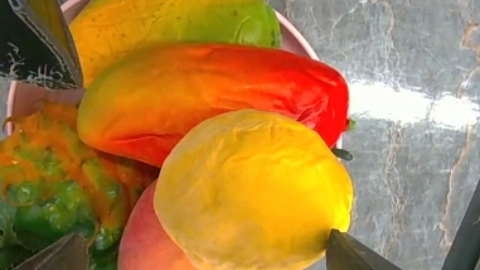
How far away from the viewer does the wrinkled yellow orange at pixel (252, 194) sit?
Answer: The depth is 14.1 centimetres.
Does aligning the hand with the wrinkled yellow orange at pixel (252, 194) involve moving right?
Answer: Yes
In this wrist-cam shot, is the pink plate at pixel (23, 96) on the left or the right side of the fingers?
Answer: Should be left.
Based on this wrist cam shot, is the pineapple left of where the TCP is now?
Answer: Yes
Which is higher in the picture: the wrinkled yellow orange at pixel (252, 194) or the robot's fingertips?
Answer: In the picture, the wrinkled yellow orange at pixel (252, 194) appears higher than the robot's fingertips.
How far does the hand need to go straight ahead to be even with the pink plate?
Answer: It's 14.2 centimetres.
